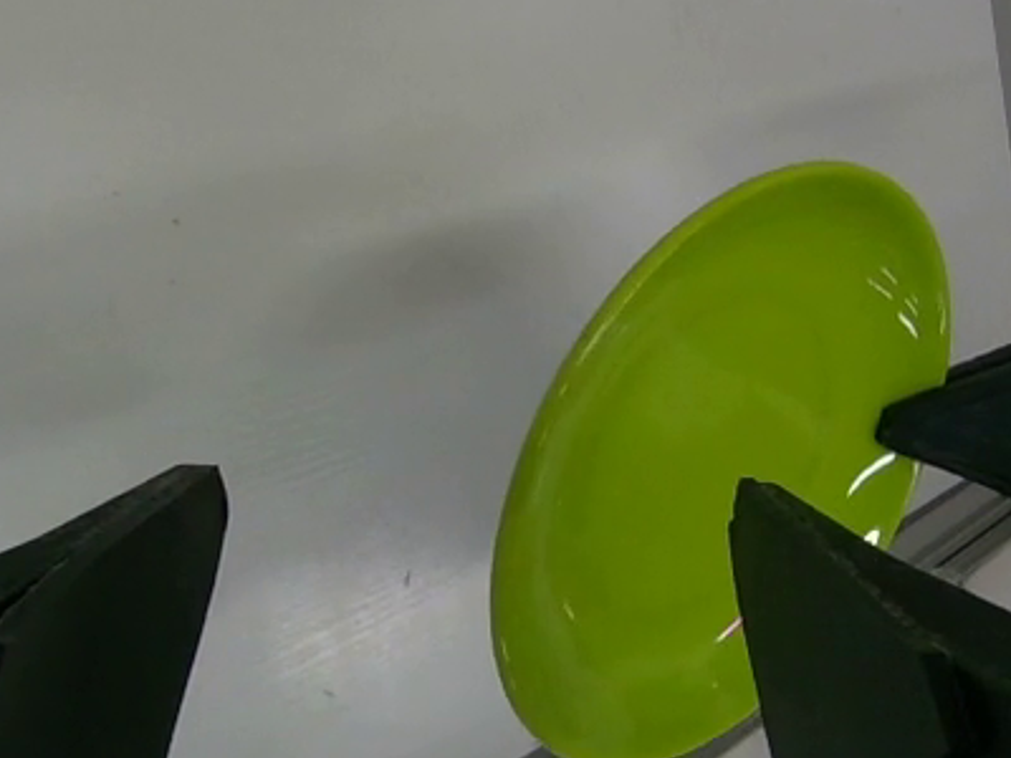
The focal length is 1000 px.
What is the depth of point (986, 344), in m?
0.704
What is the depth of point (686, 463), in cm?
23.8
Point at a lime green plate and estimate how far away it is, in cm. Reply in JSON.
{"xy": [754, 347], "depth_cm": 24.0}
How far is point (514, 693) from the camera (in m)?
0.199
